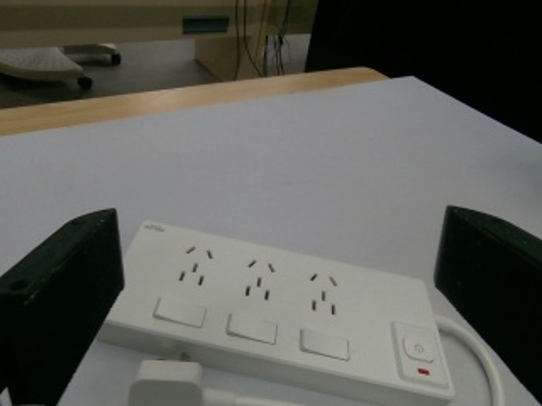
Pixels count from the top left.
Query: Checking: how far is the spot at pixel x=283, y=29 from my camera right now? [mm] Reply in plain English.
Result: The distance between the lens and the spot at pixel x=283, y=29 is 1784 millimetres.
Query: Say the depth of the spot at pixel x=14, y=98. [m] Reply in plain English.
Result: The spot at pixel x=14, y=98 has a depth from the camera of 1.480 metres.
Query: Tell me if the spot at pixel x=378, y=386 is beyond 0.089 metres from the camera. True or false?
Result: True.
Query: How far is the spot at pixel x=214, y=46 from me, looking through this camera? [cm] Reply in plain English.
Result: The distance from the camera to the spot at pixel x=214, y=46 is 191.5 centimetres.
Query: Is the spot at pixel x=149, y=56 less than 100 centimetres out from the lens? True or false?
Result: False.
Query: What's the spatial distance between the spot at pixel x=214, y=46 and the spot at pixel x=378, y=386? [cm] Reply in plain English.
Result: The actual distance between the spot at pixel x=214, y=46 and the spot at pixel x=378, y=386 is close to 197.3 centimetres.
